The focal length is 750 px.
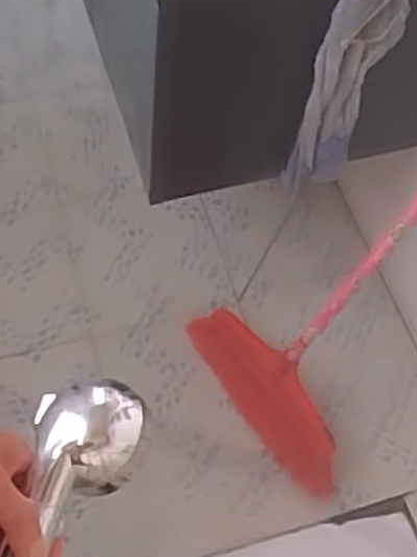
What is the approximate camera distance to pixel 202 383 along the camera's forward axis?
1.460m

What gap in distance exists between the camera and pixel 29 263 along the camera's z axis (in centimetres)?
153.7

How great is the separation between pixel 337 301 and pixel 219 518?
18.78 inches

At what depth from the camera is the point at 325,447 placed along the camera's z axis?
1.347 metres

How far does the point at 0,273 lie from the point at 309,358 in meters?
0.637

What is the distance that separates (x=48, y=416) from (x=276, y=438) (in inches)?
36.55

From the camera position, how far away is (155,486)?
1388 mm

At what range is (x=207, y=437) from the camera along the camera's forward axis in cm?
143.0

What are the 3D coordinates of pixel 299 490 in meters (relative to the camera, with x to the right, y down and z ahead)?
(0.158, 0.370, 1.390)

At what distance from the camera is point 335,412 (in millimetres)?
1453

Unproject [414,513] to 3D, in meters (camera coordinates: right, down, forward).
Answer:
(0.356, 0.405, 1.391)

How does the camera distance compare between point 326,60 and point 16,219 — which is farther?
point 16,219

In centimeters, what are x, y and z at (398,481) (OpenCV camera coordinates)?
(33.6, 35.8, 141.2)

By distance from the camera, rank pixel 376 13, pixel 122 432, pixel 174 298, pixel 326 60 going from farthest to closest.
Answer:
pixel 174 298 → pixel 326 60 → pixel 376 13 → pixel 122 432

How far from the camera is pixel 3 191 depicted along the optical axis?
1588mm

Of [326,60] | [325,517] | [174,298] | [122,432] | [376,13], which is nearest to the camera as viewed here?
[122,432]

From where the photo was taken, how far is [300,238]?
1578 millimetres

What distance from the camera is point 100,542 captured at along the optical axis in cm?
133.3

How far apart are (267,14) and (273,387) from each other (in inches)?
27.64

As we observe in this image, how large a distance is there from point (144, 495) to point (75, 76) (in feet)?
3.414

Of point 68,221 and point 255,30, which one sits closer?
point 255,30

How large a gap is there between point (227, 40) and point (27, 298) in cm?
79.8

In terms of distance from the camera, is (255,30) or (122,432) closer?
(122,432)
